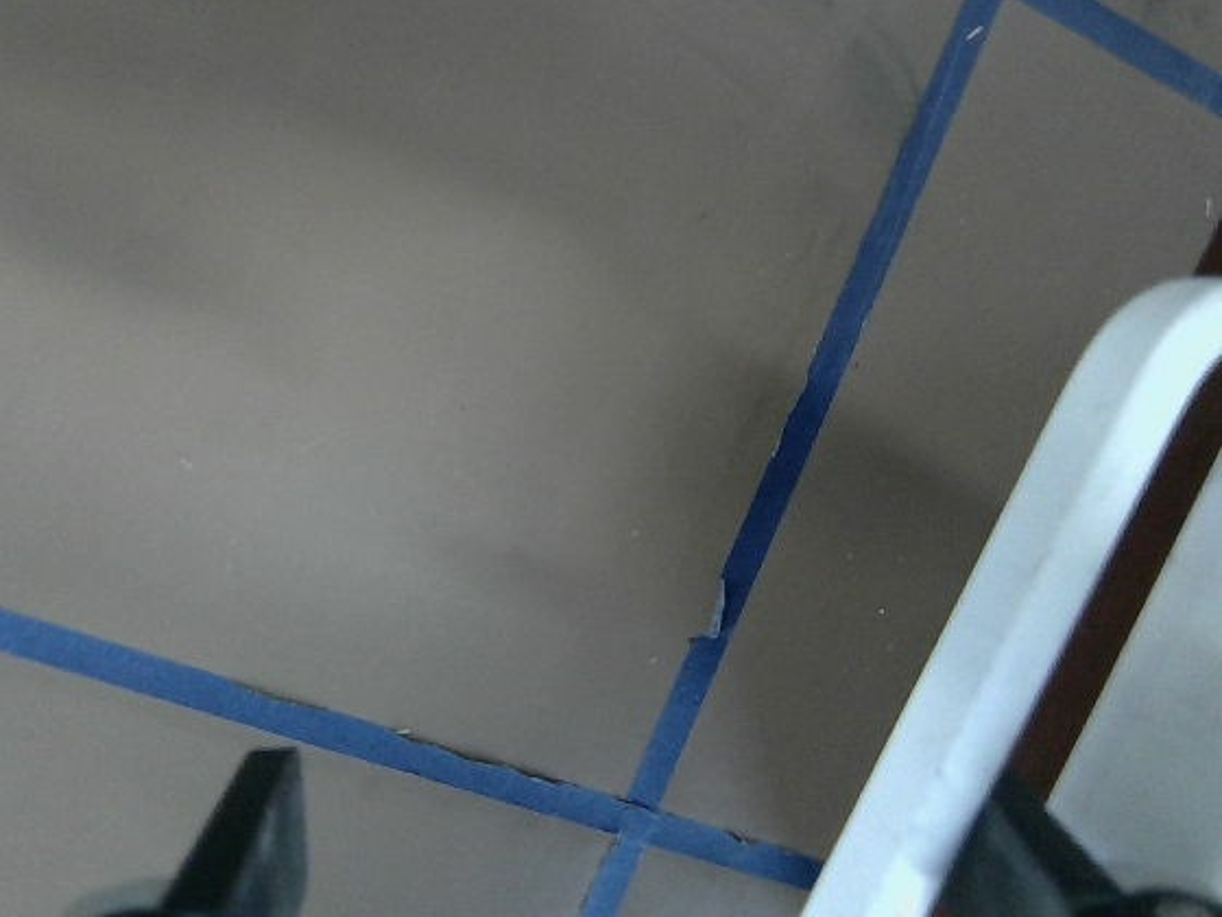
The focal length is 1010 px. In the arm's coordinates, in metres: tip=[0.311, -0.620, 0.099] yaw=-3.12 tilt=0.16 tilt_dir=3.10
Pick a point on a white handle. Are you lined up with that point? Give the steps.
White handle: pixel (1046, 590)
Going straight down, the gripper lands at: (515, 585)
Offset right in the picture ≈ 0.055 m
Offset up in the picture ≈ 0.034 m
Picture right, in the arm's axes = (cos(yaw), sin(yaw)) = (cos(-3.12), sin(-3.12)) = (-1.000, -0.022)
Picture up, in the arm's axes = (-sin(yaw), cos(yaw)) = (0.022, -1.000)
Move = offset right * picture right + offset up * picture up = 0.055 * (-1.000, -0.022) + 0.034 * (0.022, -1.000) = (-0.054, -0.035) m
Goal = tip + move = (0.311, -0.620) + (-0.054, -0.035) = (0.257, -0.655) m
Length of the move = sqrt((-0.054)^2 + (-0.035)^2) = 0.064 m
Lined up (within 0.02 m)? 0.064 >= 0.02, so no
